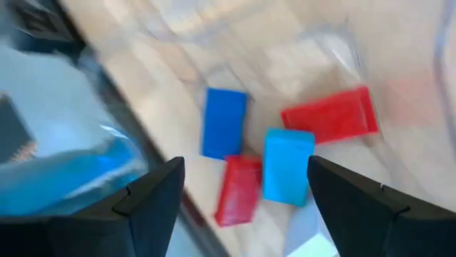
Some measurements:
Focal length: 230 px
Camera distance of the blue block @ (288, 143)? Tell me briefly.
Relative to the camera, the blue block @ (288, 143) sits at a depth of 16.7 cm.
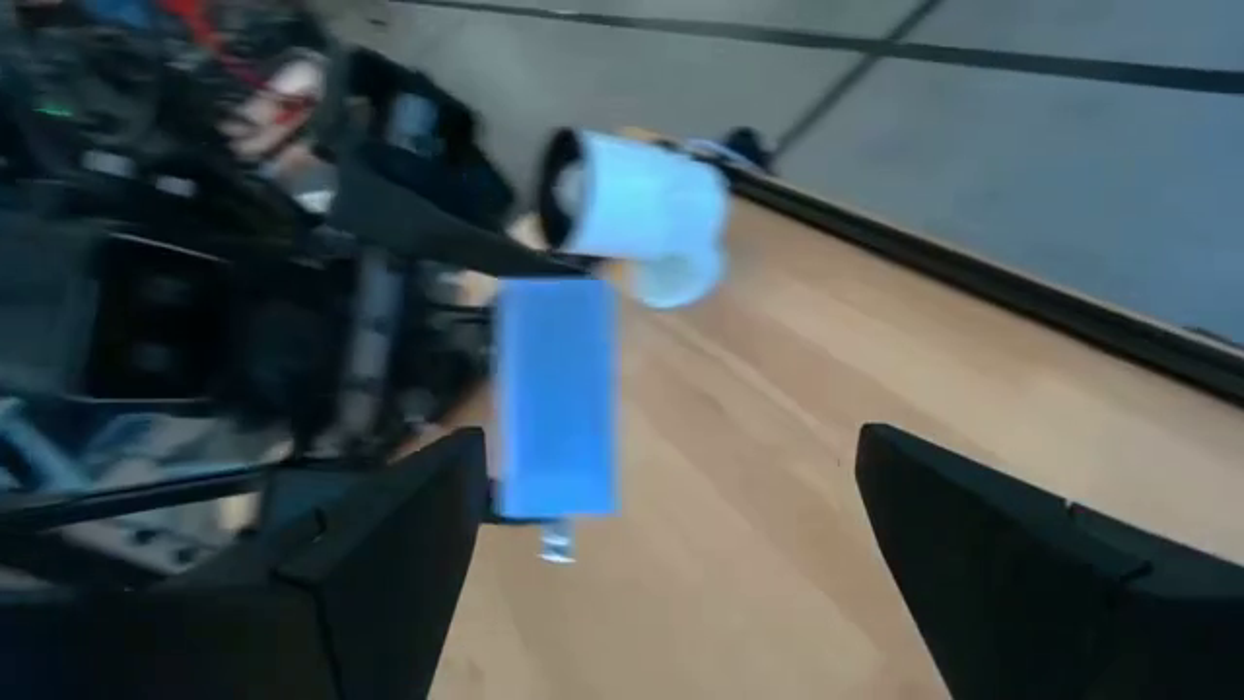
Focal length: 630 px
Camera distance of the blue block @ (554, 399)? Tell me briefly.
Relative to the camera, the blue block @ (554, 399) sits at a depth of 14.9 cm.
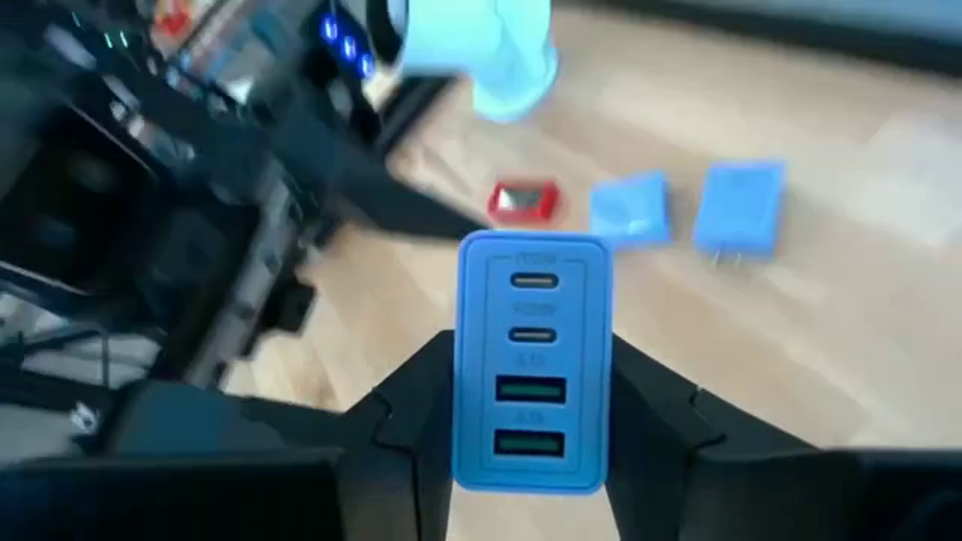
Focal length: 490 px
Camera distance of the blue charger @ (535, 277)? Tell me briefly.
Relative to the camera, the blue charger @ (535, 277) sits at a depth of 8.7 cm.
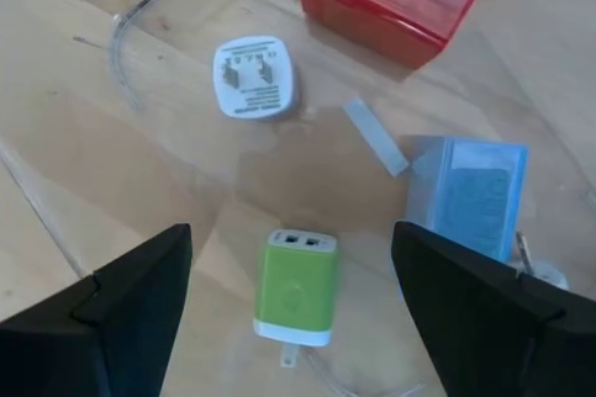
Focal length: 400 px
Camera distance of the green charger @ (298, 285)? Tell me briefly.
Relative to the camera, the green charger @ (298, 285) sits at a depth of 15.6 cm.
